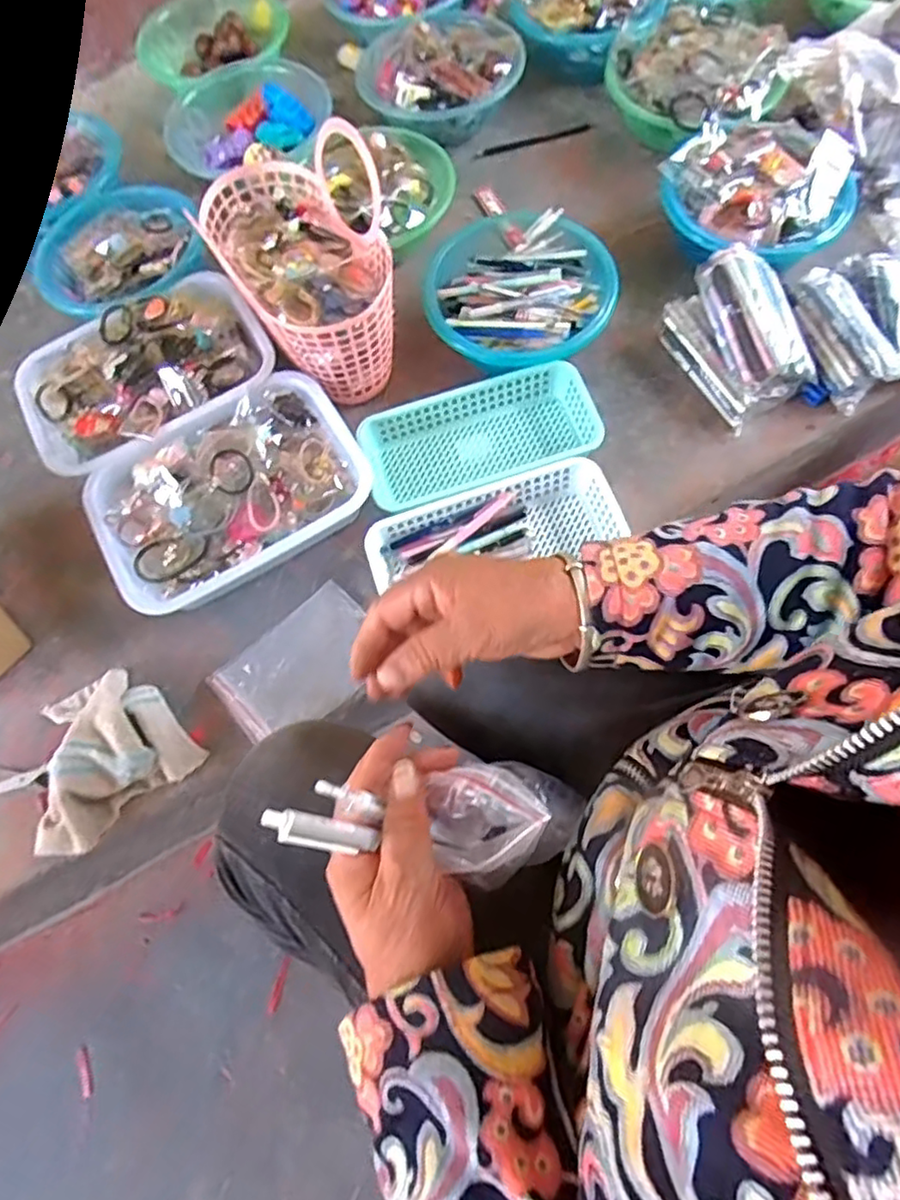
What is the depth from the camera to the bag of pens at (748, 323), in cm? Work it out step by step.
Edge pixels: (726, 248), (787, 398)
Actual size across the view ≈ 18.4 cm
Apparent size = √((787 - 726)² + (398 - 248)²) = 162 px
Focal length ≈ 650 px
Distance from the camera = focal length · actual size / apparent size = 650 · 18.4 / 162 = 73.8 cm
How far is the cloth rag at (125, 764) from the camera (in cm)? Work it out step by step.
Edge pixels: (34, 852), (189, 735)
Actual size across the view ≈ 19.6 cm
Apparent size = √((189 - 34)² + (852 - 735)²) = 194 px
Distance from the camera = focal length · actual size / apparent size = 650 · 19.6 / 194 = 65.7 cm
